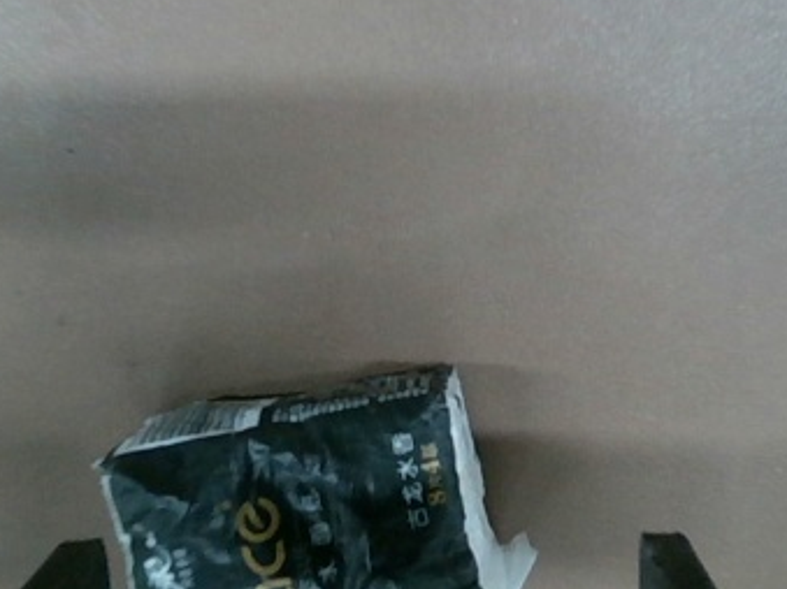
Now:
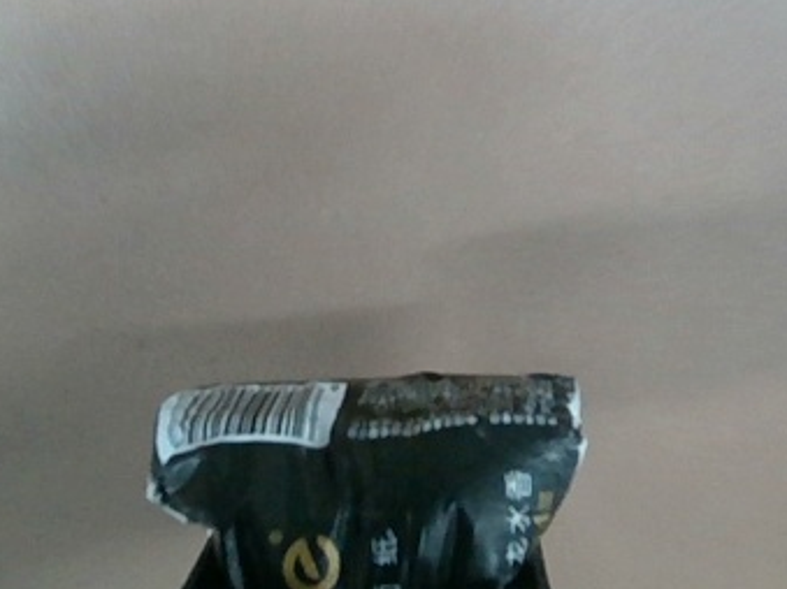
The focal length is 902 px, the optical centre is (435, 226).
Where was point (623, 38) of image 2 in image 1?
[690, 136]
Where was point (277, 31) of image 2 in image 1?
[313, 24]
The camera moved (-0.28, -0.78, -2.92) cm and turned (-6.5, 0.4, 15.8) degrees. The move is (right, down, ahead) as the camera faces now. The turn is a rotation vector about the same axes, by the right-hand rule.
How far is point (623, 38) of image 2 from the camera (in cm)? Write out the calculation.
Same point in image 1: (690, 136)
Lens distortion: small
Corrected for the turn = (690, 136) rotated by (6.5, -0.4, -15.8) degrees = (640, -35)
Parallax in y = -35 - 38 = -73 px
Pixels from centre = -35 - 226 = -261 px
Depth = (focal length × move down - pixels from centre × move ahead) / parallax = (902 × (-0.78) - (-261) × (-2.92)) / (-73) = (-703.56 - 762.12) / (-73) = -1465.68 / (-73) = 20.1 cm
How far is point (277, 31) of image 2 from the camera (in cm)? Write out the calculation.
Same point in image 1: (313, 24)
Lens distortion: small
Corrected for the turn = (313, 24) rotated by (6.5, -0.4, -15.8) degrees = (237, -42)
Parallax in y = -42 - 31 = -73 px
Pixels from centre = -42 - 226 = -268 px
Depth = (focal length × move down - pixels from centre × move ahead) / parallax = (902 × (-0.78) - (-268) × (-2.92)) / (-73) = (-703.56 - 782.56) / (-73) = -1486.12 / (-73) = 20.4 cm
